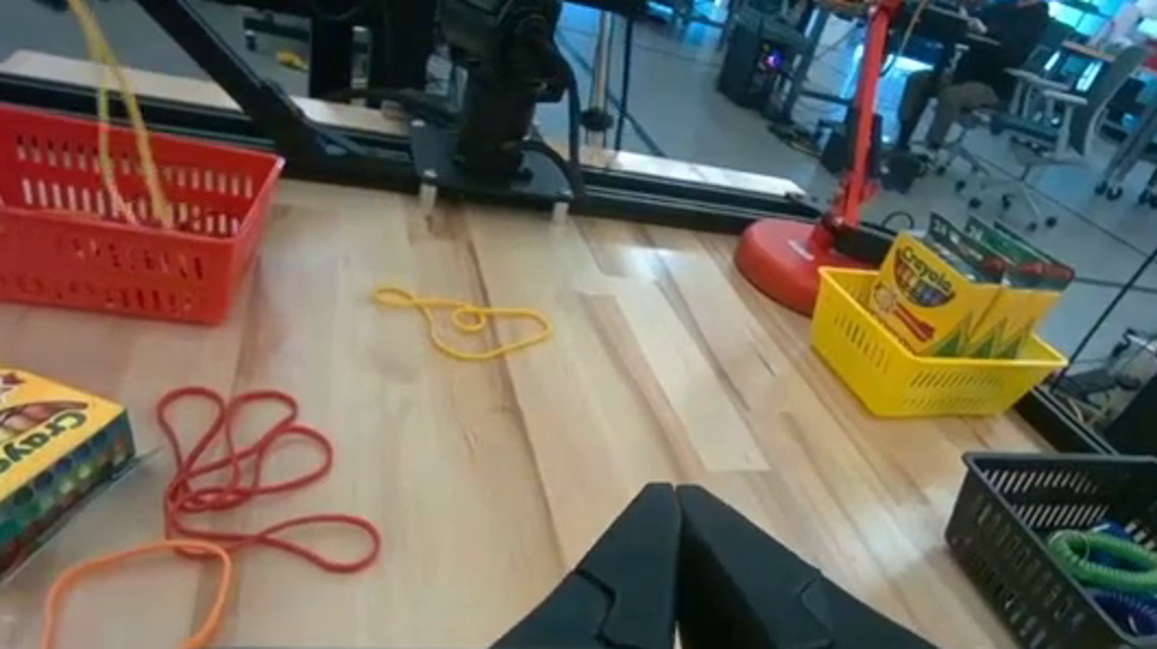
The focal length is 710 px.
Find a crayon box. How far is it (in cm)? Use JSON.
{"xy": [931, 295], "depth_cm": 45.9}
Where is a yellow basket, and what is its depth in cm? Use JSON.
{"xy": [907, 384], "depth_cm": 44.6}
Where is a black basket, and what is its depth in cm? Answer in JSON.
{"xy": [1031, 495], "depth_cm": 38.8}
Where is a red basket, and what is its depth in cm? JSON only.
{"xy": [35, 242], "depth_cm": 31.6}
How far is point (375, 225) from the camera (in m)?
0.50
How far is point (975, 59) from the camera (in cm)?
364.4
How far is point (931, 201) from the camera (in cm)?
364.3
